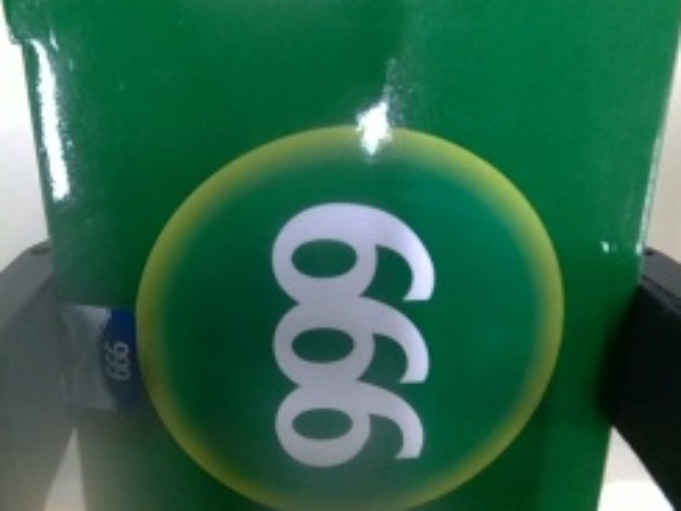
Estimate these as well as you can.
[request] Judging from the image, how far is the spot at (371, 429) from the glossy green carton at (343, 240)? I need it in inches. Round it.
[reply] 1
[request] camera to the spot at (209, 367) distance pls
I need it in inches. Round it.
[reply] 3
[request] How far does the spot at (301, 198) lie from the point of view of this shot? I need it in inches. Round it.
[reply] 3
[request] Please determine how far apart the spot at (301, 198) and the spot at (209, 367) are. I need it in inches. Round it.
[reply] 1
